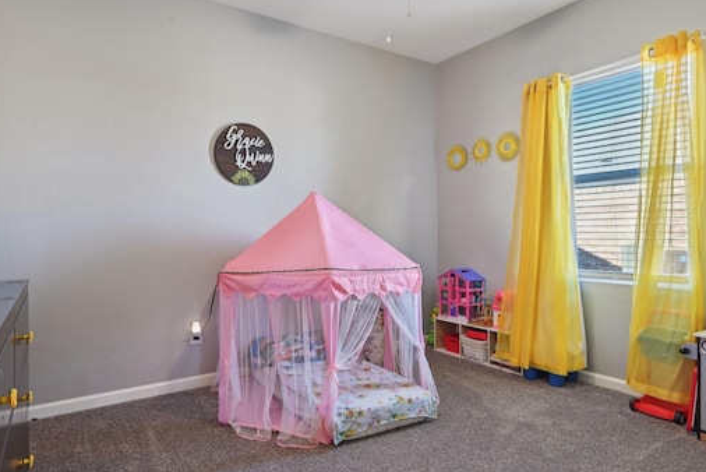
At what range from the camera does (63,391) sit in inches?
111

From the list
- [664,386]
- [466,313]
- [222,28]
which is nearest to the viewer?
[664,386]

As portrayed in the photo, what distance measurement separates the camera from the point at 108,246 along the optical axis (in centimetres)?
296

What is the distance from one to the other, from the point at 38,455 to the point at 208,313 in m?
1.35

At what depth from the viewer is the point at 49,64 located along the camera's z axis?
8.99ft

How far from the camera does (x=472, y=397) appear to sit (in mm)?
3197

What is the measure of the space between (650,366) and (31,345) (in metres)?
4.09

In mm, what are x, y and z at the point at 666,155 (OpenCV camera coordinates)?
(2067, -534, 2891)

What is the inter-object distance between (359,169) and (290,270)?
194cm

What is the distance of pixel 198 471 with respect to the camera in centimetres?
220

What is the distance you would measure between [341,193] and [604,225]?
223 cm

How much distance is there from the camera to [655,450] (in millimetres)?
2457

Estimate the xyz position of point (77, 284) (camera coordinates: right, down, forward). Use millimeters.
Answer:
(-1880, 326, 2865)

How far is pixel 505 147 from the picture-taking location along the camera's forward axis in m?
4.03

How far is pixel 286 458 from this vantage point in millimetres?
2331

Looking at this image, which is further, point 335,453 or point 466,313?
point 466,313

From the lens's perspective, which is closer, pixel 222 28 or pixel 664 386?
pixel 664 386

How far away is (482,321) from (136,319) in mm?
2957

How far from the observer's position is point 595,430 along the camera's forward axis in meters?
2.69

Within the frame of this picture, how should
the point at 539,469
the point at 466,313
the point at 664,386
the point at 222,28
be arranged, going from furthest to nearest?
the point at 466,313
the point at 222,28
the point at 664,386
the point at 539,469

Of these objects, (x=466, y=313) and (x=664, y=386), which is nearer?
(x=664, y=386)

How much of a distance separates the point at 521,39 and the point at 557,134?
3.54 feet

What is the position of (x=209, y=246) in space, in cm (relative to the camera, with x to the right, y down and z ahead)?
(-114, 8, 338)
